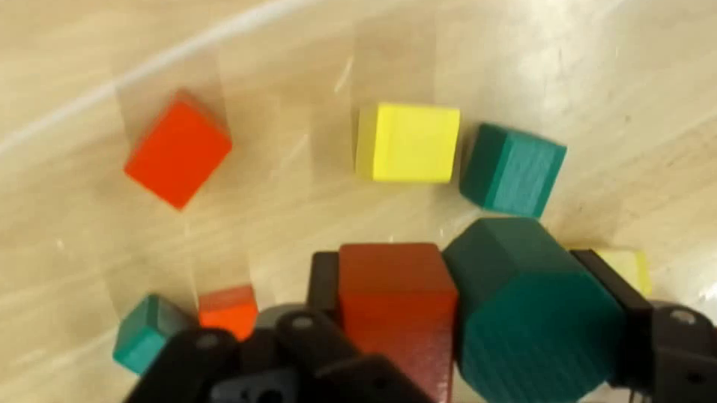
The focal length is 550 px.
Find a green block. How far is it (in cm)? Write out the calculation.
Pixel: (512, 170)
Endpoints: (470, 157), (552, 187)
Apparent size = √((552 − 470)² + (187 − 157)²) = 87 px
Real size ≈ 4.4 cm
Depth = focal length × real size / apparent size = 550 × 4.4 / 87 = 27.8 cm
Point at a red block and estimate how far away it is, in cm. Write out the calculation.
Pixel: (179, 155)
Endpoints: (151, 190), (207, 117)
Apparent size = √((207 − 151)² + (190 − 117)²) = 92 px
Real size ≈ 3.8 cm
Depth = focal length × real size / apparent size = 550 × 3.8 / 92 = 22.7 cm
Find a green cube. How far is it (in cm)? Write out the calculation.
Pixel: (156, 320)
Endpoints: (119, 362), (175, 306)
Apparent size = √((175 − 119)² + (362 − 306)²) = 79 px
Real size ≈ 3.8 cm
Depth = focal length × real size / apparent size = 550 × 3.8 / 79 = 26.5 cm
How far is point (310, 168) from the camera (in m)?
0.274
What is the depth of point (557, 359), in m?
0.131
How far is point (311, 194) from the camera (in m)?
0.280
